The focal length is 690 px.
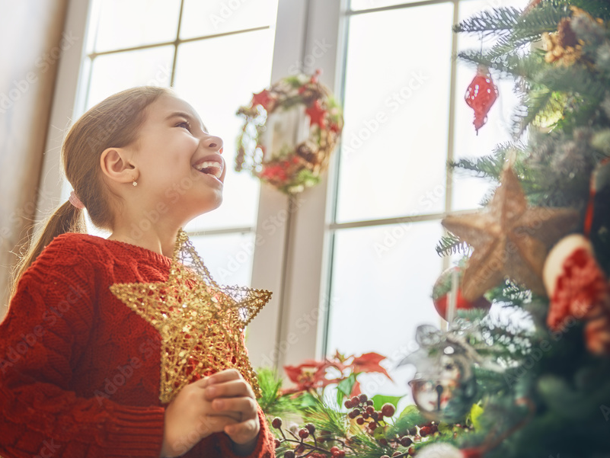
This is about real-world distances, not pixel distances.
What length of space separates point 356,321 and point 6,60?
3.94 feet

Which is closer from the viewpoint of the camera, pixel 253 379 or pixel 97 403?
pixel 97 403

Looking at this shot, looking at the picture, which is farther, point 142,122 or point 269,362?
point 269,362

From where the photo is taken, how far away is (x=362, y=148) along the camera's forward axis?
167cm

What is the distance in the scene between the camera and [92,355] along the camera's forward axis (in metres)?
0.99

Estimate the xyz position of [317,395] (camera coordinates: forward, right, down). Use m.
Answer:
(1.31, 0.02, 0.32)

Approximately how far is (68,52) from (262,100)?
2.59 ft

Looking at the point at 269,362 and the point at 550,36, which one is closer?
the point at 550,36

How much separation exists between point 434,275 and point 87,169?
757 mm

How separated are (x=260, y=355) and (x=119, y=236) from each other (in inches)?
20.8

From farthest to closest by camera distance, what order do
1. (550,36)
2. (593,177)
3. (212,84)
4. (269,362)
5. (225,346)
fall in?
(212,84) → (269,362) → (225,346) → (550,36) → (593,177)

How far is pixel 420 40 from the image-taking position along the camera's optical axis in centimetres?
169

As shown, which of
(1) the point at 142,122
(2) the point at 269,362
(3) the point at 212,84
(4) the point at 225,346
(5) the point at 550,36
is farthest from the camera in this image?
(3) the point at 212,84

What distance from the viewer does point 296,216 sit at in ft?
5.41

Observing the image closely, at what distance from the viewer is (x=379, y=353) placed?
149 centimetres

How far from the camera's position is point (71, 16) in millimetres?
2113

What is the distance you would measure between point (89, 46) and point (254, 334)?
108 cm

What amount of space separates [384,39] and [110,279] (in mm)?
1019

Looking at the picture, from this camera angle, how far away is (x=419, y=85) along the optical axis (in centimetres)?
165

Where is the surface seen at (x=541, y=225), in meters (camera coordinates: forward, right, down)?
(0.66, 0.23, 0.00)

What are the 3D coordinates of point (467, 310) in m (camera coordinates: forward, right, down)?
(0.79, 0.19, 0.09)

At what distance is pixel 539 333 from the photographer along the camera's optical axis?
0.63 meters

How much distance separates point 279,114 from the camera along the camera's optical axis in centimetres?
160
